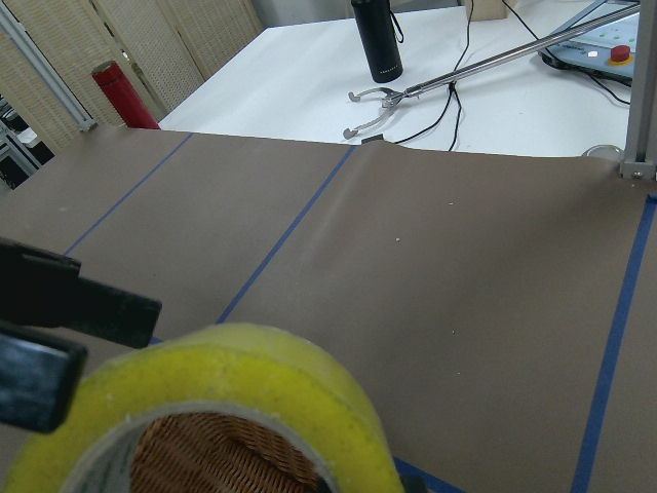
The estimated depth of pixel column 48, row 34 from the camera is 141 cm.
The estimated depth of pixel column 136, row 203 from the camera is 85 cm.
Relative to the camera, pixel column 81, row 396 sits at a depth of 11 cm.
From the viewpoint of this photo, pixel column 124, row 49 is 158 cm away.
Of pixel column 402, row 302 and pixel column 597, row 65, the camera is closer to pixel column 402, row 302.
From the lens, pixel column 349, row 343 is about 49 cm away.
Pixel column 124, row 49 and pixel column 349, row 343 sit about 150 cm from each other.
